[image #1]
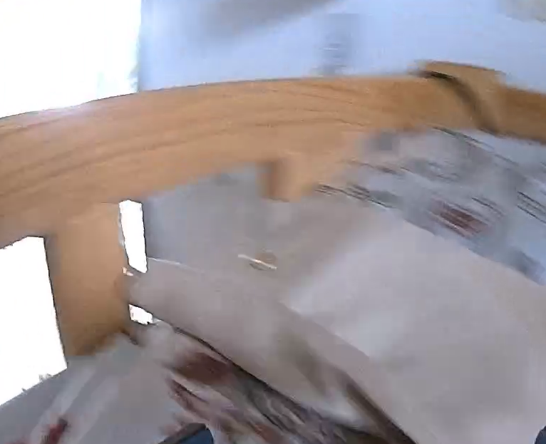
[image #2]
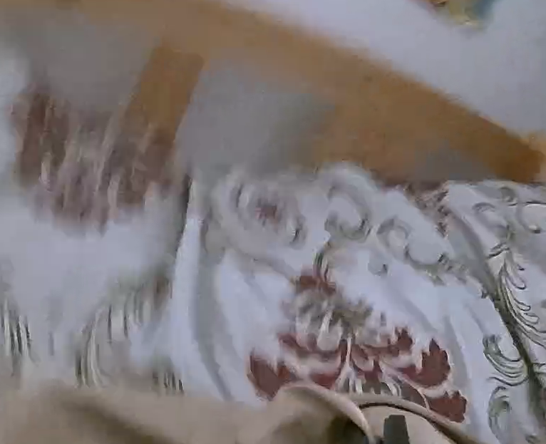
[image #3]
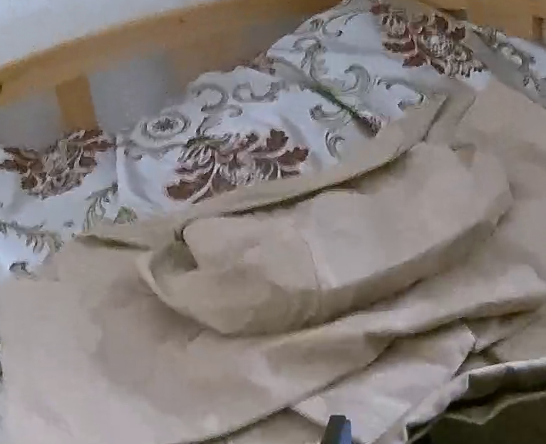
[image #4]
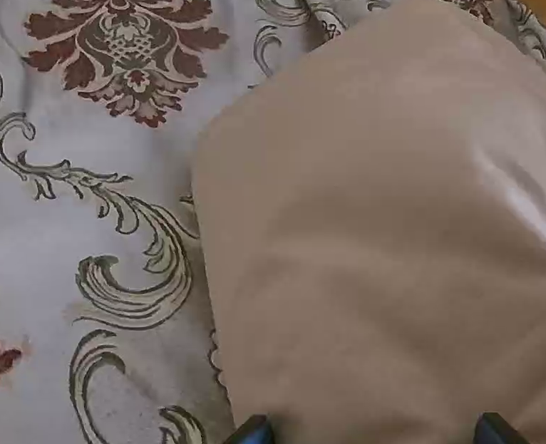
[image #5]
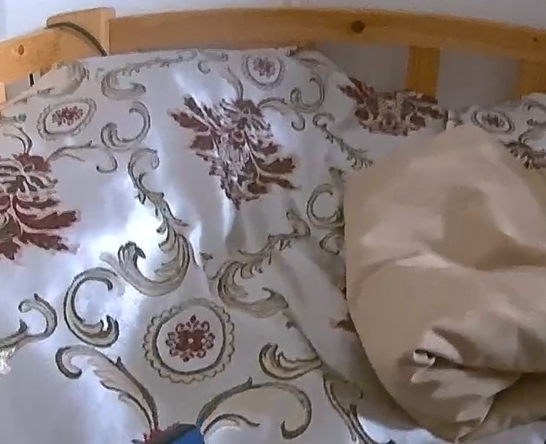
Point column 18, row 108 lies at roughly twenty-one inches from the camera.
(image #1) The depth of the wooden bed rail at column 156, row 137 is ten inches.
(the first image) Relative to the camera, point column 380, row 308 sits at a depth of eleven inches.
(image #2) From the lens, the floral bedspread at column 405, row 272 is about sixteen inches away.
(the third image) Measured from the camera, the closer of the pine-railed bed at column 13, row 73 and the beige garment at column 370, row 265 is the beige garment.
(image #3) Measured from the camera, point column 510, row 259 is fourteen inches away.
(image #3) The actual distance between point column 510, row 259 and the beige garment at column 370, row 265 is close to five inches.
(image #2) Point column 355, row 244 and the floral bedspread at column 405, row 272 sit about two inches from each other.
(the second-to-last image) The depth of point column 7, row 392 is seven inches.
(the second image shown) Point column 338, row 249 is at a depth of sixteen inches.
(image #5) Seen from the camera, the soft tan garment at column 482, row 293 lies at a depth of ten inches.
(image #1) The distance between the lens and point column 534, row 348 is eleven inches.
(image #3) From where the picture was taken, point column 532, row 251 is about fifteen inches away.
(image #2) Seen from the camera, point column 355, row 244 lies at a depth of seventeen inches.
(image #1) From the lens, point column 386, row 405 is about nine inches away.
